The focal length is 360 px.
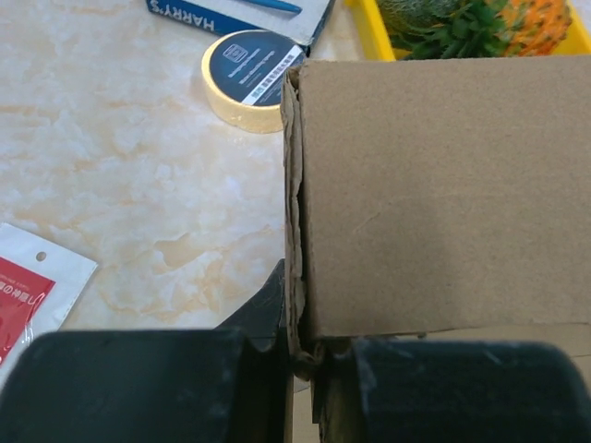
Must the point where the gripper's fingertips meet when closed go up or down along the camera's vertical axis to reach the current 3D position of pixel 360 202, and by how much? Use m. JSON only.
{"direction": "up", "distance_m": 0.023}

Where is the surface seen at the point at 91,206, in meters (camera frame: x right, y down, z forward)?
(-0.184, -0.014, 0.317)

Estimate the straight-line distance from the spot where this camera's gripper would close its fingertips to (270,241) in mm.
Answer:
178

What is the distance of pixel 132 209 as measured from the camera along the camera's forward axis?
0.320 m

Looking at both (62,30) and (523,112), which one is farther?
(62,30)

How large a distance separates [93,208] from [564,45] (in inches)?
20.64

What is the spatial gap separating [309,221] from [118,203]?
29.8cm

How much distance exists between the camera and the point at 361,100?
7.9cm

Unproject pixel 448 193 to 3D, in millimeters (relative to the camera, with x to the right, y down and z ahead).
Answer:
(30, -6, 73)

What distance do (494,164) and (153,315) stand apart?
0.922 ft

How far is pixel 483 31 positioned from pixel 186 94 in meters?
0.305

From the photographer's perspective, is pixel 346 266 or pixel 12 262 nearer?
pixel 346 266

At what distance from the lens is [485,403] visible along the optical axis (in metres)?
0.030

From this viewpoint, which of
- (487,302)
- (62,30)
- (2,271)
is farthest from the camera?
(62,30)

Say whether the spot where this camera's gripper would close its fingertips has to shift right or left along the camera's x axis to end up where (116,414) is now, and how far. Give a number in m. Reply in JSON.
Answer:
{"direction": "left", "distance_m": 0.016}

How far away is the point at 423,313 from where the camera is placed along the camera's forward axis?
0.218 ft

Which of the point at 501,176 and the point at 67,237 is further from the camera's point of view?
the point at 67,237

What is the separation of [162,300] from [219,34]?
0.963ft

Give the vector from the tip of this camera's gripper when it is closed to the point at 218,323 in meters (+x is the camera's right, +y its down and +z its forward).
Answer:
(-0.068, 0.063, 0.144)

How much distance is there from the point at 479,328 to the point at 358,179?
3.6 cm

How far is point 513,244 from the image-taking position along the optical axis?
0.231 feet

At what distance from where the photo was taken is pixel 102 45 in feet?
1.257

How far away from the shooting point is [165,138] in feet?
1.150

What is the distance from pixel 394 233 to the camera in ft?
0.234

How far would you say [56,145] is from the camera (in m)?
0.334

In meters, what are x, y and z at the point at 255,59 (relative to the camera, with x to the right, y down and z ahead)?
(-0.044, -0.159, 0.351)

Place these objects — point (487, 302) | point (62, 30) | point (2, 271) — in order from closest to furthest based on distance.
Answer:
point (487, 302), point (2, 271), point (62, 30)
